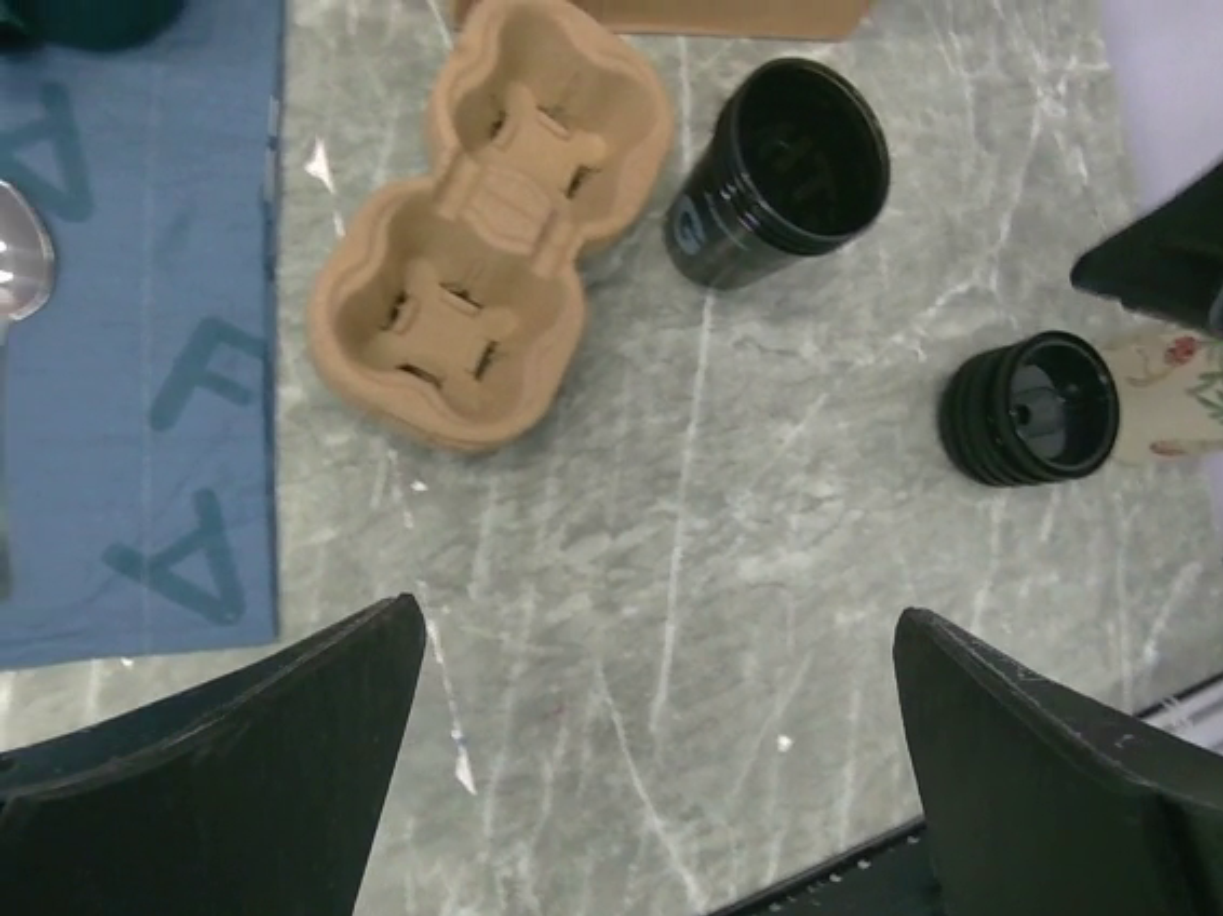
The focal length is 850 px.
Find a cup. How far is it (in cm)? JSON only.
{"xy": [785, 189], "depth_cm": 44.7}
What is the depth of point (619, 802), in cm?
43.9
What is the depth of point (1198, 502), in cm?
65.9
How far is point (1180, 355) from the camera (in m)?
0.54
